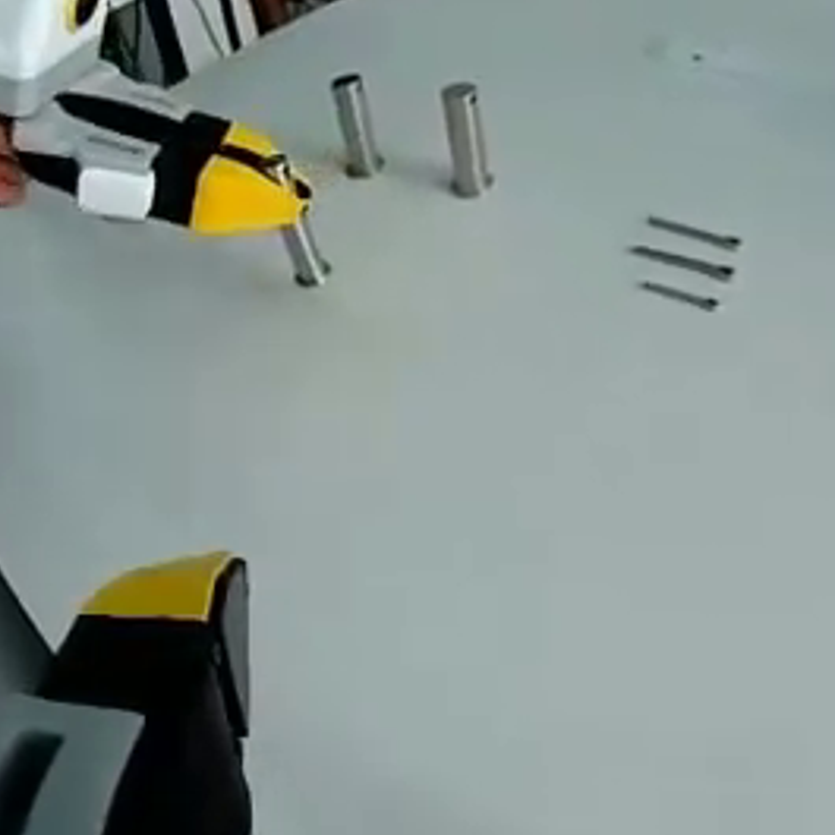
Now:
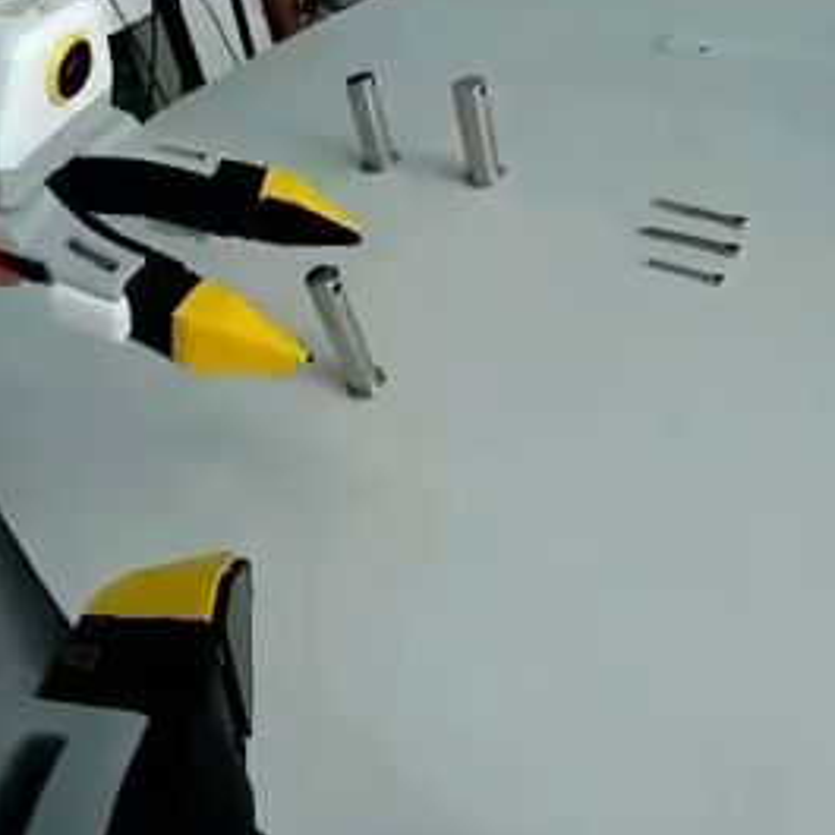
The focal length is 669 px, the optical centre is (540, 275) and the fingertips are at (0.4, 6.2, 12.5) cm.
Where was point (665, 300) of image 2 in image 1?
[658, 320]
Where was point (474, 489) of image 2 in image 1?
[463, 509]
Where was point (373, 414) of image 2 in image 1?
[363, 419]
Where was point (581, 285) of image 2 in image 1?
[571, 300]
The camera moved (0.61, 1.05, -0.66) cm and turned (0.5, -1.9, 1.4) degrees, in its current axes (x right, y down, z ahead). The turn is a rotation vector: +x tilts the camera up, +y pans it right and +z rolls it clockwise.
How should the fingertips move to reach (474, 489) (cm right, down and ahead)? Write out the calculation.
Same point in image 1: (463, 509)
Lens distortion: too large to triangulate
Depth by eye ≈ 23.5 cm
Right of the camera ≈ -2.4 cm
Down from the camera ≈ 7.8 cm
Offset = (right, down, depth) - fingertips = (-2.4, 7.8, 23.5) - (0.4, 6.2, 12.5) = (-2.8, 1.6, 11.0) cm
Between the fingers? no
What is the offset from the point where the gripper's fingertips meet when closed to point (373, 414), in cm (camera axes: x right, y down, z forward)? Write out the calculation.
Same point in image 1: (363, 419)
Lens distortion: too large to triangulate
Depth by eye ≈ 26.8 cm
Right of the camera ≈ -6.9 cm
Down from the camera ≈ 5.8 cm
Offset = (right, down, depth) - fingertips = (-6.9, 5.8, 26.8) - (0.4, 6.2, 12.5) = (-7.3, -0.4, 14.3) cm
Between the fingers? no
